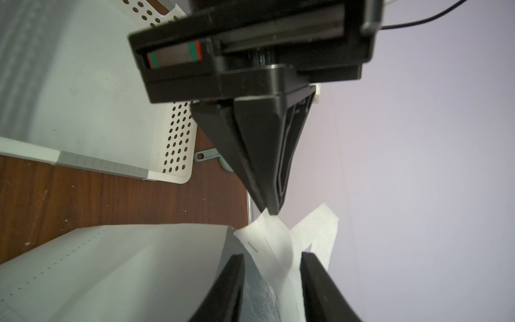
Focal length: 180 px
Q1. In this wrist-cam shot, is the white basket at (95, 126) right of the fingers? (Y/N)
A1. N

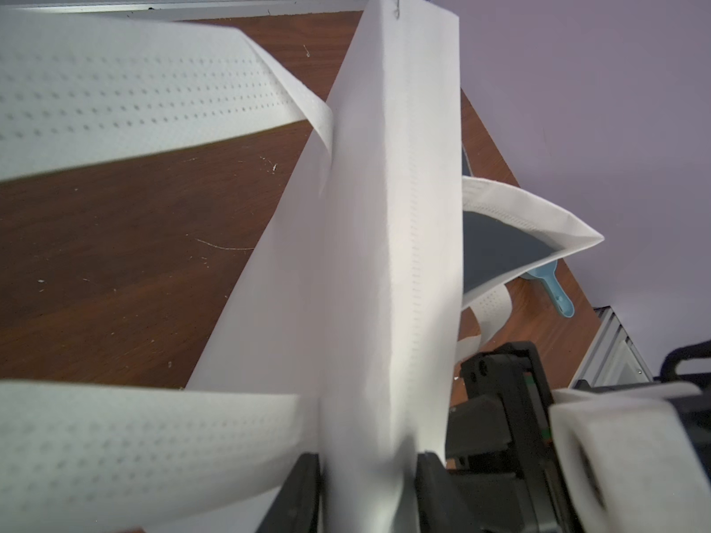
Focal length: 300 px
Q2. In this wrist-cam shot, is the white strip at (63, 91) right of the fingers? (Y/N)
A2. N

